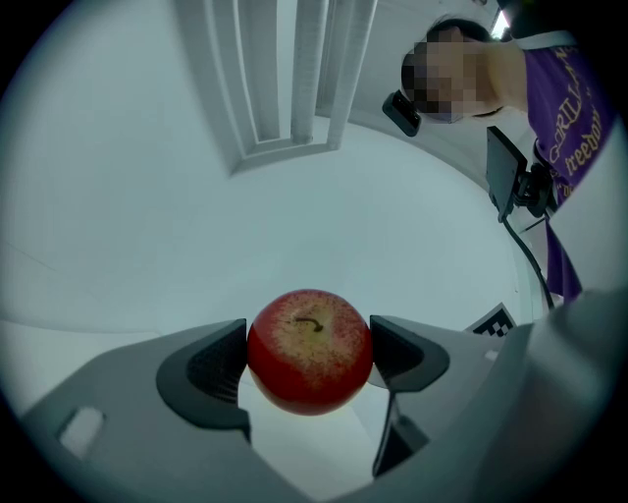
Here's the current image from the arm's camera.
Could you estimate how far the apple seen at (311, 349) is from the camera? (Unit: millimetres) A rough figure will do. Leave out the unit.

57

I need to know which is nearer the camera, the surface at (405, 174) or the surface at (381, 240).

surface at (381, 240)

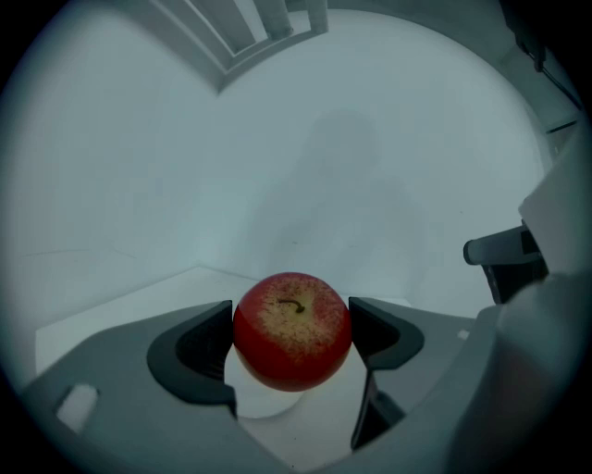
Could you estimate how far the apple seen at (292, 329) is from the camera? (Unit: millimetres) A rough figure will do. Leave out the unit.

70

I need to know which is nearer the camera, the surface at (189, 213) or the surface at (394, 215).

surface at (394, 215)

